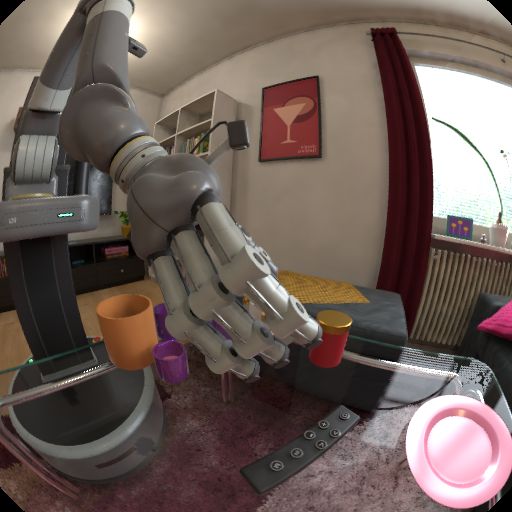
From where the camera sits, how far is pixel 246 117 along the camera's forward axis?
151.4cm

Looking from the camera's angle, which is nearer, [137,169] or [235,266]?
[235,266]

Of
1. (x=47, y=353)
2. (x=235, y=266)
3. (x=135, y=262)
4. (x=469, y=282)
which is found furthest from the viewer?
(x=135, y=262)

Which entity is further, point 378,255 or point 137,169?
point 378,255

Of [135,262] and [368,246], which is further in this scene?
[135,262]

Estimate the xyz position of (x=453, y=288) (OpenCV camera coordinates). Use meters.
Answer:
(1.133, 0.186, 0.799)

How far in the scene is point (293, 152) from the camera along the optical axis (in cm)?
133.4

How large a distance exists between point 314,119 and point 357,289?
3.796 ft

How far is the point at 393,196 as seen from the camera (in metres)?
0.965

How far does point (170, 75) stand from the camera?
1720 millimetres

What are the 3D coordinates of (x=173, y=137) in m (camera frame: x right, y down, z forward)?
(-0.808, -1.160, 1.697)

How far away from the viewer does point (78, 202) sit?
31.2 centimetres

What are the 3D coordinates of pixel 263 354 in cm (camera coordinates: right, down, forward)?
(0.5, 6.8, 13.3)

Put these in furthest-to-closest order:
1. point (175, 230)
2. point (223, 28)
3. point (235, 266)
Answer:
point (223, 28), point (175, 230), point (235, 266)

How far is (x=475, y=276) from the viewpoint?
0.693 metres

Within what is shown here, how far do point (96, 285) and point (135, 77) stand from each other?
2.528 m

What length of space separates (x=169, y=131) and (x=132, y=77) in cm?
99.6

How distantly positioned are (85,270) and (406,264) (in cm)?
260.0

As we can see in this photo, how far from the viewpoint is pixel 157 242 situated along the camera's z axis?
0.148 metres

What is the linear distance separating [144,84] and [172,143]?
1.210 metres

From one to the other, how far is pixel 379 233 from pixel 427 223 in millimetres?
318

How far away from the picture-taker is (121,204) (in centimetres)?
216.4

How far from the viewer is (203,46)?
4.202 ft
